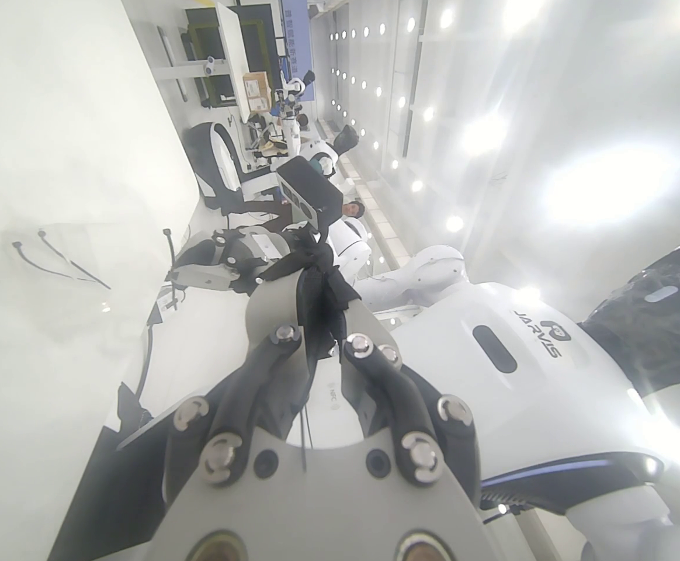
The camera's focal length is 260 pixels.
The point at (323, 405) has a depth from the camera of 35.9 cm.
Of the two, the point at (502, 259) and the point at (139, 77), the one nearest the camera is the point at (139, 77).
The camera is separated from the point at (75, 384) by 25.7 cm.
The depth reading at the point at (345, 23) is 547.7 cm.
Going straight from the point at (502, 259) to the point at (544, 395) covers 468.5 cm.
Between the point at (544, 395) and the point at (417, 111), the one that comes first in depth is the point at (544, 395).
